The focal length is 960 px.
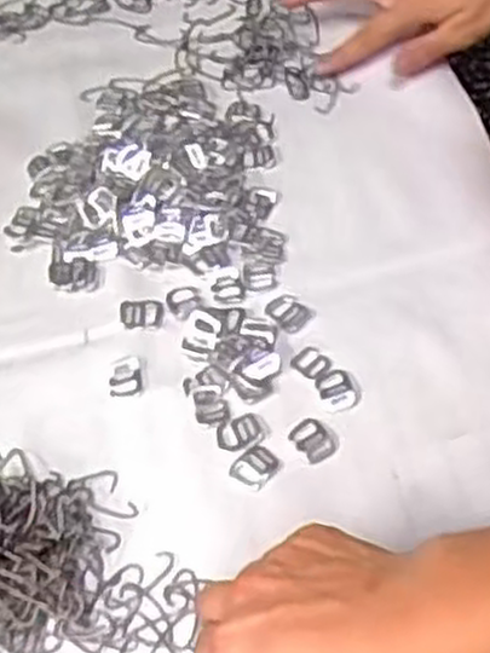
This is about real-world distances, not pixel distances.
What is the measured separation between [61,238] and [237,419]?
0.17m

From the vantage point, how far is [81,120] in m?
0.65

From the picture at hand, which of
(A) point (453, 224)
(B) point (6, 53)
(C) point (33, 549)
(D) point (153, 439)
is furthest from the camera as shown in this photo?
(B) point (6, 53)

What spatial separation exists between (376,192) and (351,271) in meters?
0.06

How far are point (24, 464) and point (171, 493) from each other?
0.08 meters

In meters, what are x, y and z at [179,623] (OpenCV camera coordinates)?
(-0.030, 0.137, 0.445)

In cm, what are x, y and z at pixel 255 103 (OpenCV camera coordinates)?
(0.8, -14.9, 64.3)

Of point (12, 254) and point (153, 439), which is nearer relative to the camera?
point (153, 439)

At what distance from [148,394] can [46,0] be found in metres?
0.37

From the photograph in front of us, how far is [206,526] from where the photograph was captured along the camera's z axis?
0.47 m

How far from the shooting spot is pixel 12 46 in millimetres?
705

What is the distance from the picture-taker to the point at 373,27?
63.8 cm

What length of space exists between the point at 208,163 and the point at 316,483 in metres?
0.22

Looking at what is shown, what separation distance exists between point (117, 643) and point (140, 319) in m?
0.18

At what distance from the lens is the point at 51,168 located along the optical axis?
24.49 inches

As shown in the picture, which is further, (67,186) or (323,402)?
(67,186)

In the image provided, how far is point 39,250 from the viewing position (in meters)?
0.59

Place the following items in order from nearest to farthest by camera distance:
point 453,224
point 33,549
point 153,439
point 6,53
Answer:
1. point 33,549
2. point 153,439
3. point 453,224
4. point 6,53

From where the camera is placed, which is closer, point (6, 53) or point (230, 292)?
point (230, 292)

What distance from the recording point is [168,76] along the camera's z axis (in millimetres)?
668

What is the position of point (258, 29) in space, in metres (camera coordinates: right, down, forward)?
(0.010, -0.211, 0.683)

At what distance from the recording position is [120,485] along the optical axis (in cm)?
48.8

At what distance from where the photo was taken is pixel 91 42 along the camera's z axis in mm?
697
